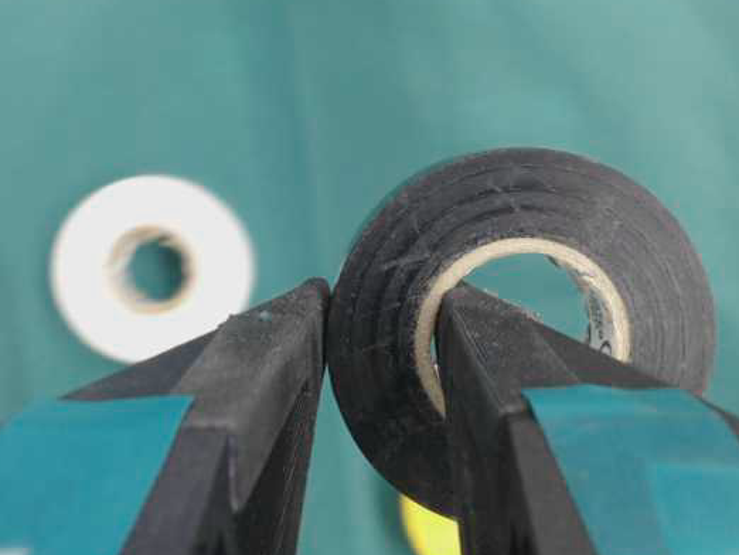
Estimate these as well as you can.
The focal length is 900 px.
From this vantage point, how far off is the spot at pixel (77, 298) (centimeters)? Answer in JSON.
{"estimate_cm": 36.9}
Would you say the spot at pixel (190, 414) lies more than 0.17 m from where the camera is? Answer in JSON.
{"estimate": false}
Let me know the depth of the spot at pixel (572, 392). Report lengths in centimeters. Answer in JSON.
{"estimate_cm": 8.9}
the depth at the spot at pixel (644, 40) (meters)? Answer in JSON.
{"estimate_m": 0.397}
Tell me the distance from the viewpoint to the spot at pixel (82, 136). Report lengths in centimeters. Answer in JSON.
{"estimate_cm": 38.8}
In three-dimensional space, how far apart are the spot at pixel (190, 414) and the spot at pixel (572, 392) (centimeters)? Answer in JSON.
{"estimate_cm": 3.8}
